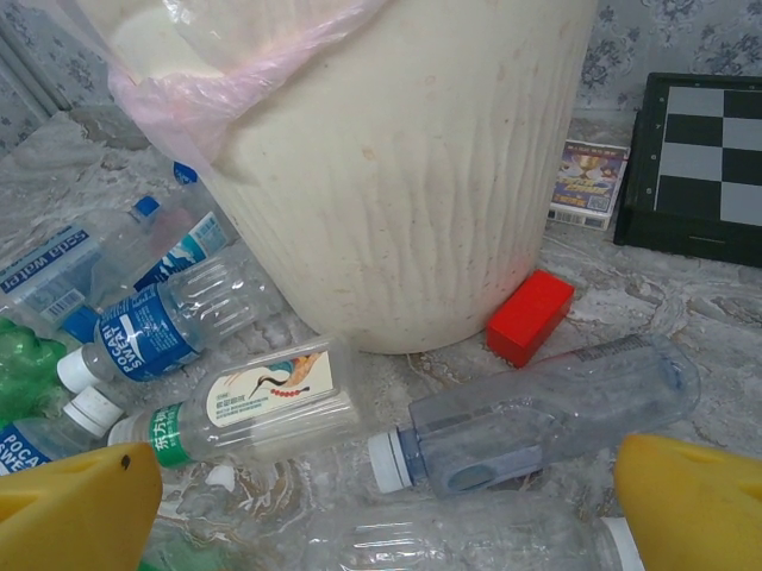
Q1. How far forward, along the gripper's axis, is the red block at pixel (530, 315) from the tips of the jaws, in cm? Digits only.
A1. 19.8

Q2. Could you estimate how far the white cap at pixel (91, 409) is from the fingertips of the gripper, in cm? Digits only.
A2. 28.7

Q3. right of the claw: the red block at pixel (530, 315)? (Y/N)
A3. Y

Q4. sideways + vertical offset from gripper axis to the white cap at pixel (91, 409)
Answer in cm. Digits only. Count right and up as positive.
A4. [-19.2, -13.0]

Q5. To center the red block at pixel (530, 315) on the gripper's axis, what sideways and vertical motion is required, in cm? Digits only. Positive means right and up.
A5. [9.7, -7.6]

